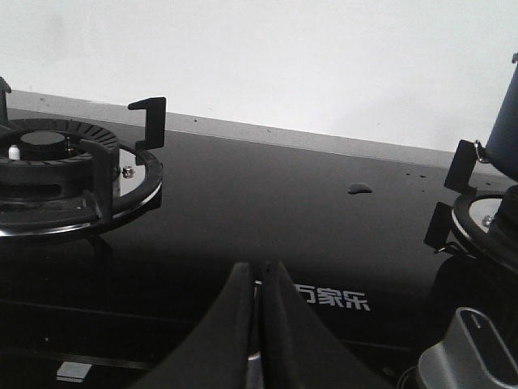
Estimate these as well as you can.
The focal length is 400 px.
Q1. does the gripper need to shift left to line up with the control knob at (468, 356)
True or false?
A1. False.

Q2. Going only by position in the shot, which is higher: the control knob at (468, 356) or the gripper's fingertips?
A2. In the shot, the gripper's fingertips appear higher than the control knob at (468, 356).

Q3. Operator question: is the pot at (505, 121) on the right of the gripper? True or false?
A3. True.

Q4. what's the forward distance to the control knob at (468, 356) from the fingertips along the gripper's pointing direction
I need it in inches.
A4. I'd say 1.1 inches.

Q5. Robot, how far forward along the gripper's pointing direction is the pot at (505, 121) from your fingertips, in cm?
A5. Approximately 20.9 centimeters.

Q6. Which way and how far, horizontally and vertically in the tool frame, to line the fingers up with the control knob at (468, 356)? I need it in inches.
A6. The gripper should go 3.4 inches to the right and 2.1 inches down.

